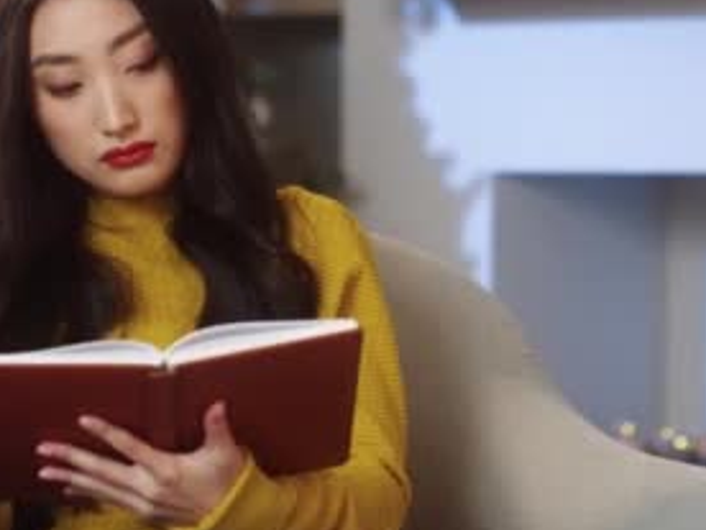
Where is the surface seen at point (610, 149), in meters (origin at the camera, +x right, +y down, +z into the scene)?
(0.42, -0.19, 3.97)

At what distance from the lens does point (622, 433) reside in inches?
159

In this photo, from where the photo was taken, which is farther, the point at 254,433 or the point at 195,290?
the point at 195,290

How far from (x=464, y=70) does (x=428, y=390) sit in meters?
2.13

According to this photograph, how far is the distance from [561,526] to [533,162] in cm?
224

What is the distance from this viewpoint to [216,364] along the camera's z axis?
1500mm

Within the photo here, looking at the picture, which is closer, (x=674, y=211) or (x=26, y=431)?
(x=26, y=431)

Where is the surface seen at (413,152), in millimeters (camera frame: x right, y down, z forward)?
(105, -196, 4190)

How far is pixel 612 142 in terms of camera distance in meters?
3.97

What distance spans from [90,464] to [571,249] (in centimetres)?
275

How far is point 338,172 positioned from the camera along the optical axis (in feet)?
14.0

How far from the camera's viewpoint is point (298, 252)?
1.91 metres

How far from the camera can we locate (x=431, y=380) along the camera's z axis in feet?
6.71

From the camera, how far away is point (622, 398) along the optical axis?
4.30m

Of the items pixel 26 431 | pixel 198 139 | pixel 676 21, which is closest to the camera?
pixel 26 431

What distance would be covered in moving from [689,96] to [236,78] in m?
2.07

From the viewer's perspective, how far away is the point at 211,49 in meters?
1.88

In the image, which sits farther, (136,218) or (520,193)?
(520,193)

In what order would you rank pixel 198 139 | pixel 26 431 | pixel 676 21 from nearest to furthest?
pixel 26 431, pixel 198 139, pixel 676 21

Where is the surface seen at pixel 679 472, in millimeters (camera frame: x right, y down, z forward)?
(240, 153, 1784)

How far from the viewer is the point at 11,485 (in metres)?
1.60

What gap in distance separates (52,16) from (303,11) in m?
2.69

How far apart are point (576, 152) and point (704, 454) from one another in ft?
1.77
